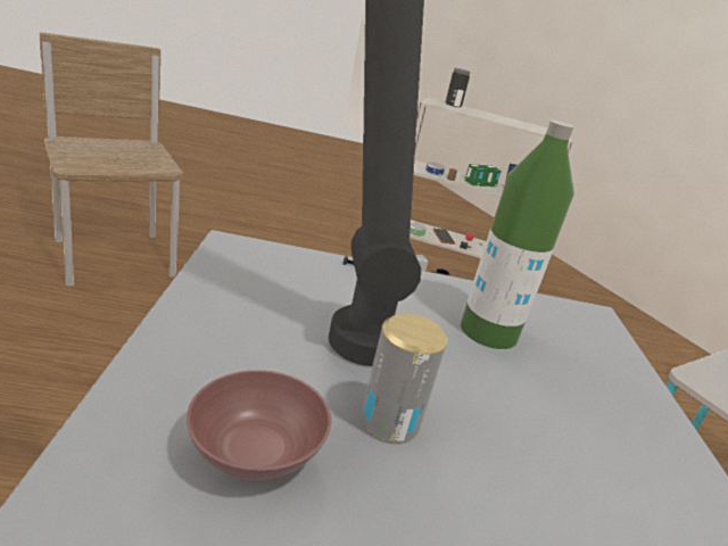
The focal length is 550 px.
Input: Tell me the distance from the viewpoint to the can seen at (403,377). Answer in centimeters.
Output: 53 centimetres
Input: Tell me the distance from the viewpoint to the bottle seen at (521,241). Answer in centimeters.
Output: 70 centimetres
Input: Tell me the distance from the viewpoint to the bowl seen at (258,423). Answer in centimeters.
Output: 56 centimetres
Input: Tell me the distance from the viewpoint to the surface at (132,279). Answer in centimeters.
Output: 233 centimetres
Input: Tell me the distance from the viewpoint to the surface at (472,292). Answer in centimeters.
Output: 77 centimetres
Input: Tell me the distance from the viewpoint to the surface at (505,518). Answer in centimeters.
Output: 51 centimetres
